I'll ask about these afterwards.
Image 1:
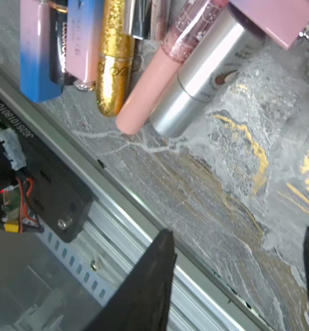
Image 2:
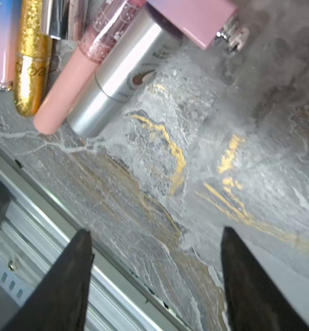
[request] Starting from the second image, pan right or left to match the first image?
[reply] left
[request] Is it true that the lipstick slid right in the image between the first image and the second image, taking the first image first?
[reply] no
